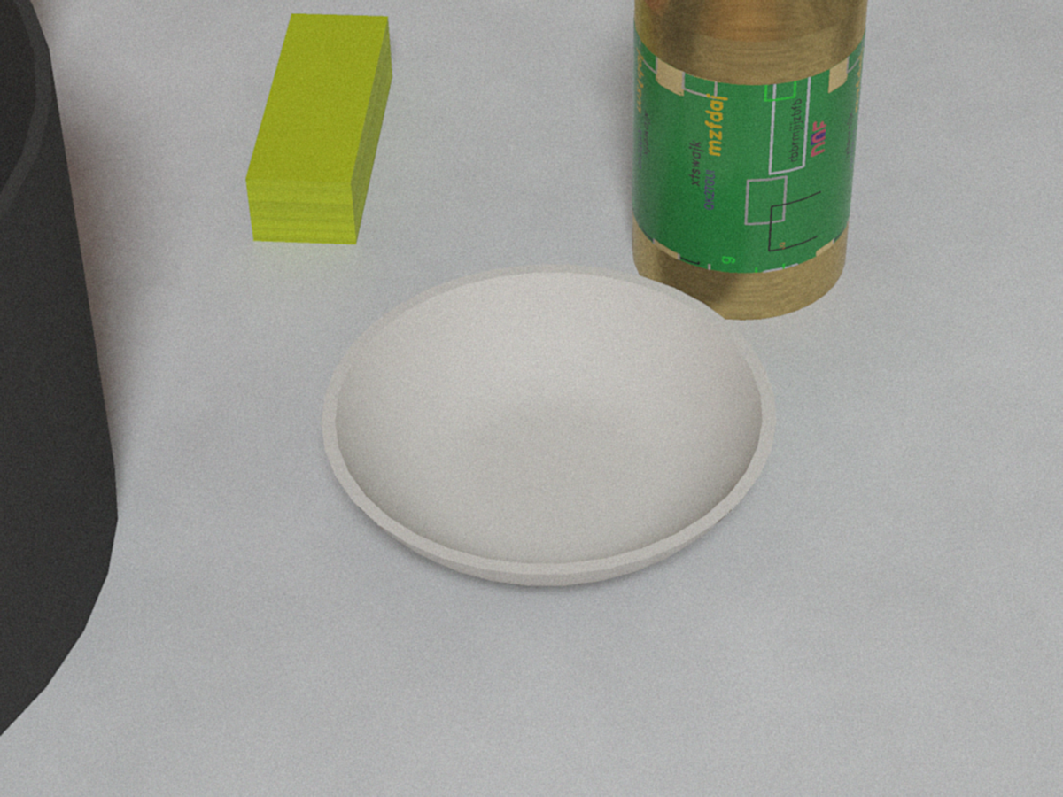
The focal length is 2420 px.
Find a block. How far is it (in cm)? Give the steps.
Pixel: (320, 129)
Endpoints: (262, 116), (378, 141)
Size in pixels = √((378 − 262)² + (141 − 116)²) = 119 px
Real size ≈ 3.2 cm
Depth = focal length × real size / size in pixels = 2420 × 3.2 / 119 = 65.1 cm
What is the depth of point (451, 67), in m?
0.671
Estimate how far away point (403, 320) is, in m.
0.557
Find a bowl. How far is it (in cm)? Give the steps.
Pixel: (548, 422)
Endpoints: (322, 425), (775, 425)
Size in pixels = 775 − 322 = 453 px
Real size ≈ 9.9 cm
Depth = focal length × real size / size in pixels = 2420 × 9.9 / 453 = 52.9 cm
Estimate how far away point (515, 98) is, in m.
0.660
